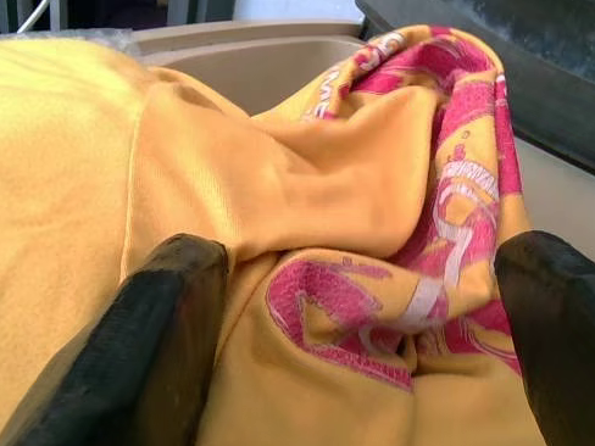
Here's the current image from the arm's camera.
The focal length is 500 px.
How far does the spot at pixel column 350, row 157 lie from the point of view of this shot?
Answer:
146 mm
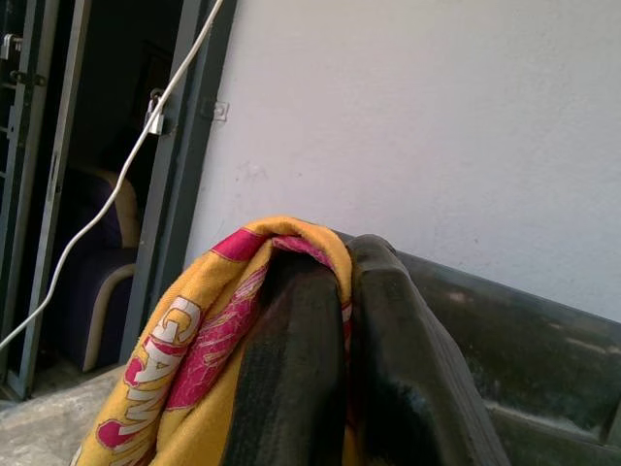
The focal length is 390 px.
How far does the spot at pixel column 380, row 128 lie from the point of view of this shot?
Answer:
598 mm
